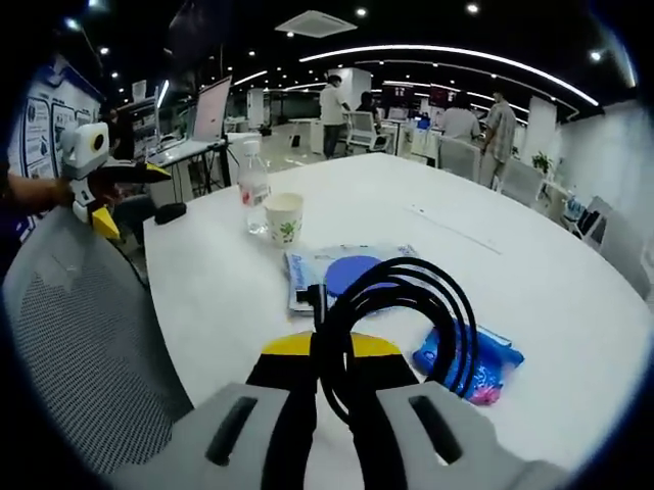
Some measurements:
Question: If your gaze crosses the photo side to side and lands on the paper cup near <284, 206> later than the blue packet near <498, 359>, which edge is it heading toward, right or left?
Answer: Left.

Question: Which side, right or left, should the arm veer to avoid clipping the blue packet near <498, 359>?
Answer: Left.

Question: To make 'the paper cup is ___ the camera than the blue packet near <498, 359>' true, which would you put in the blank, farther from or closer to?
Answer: Farther from.

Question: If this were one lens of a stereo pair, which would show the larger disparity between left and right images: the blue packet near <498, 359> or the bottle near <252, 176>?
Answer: The blue packet.

